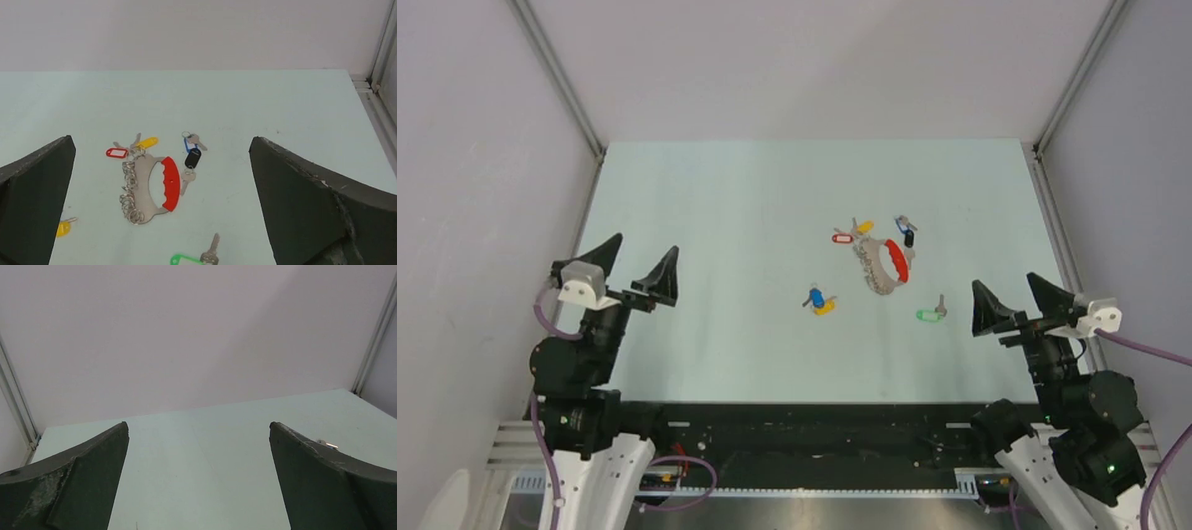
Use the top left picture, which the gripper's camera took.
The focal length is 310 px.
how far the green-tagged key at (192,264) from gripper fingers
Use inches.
The gap from the gripper tips to the green-tagged key at (192,264) is around 13.1 inches.
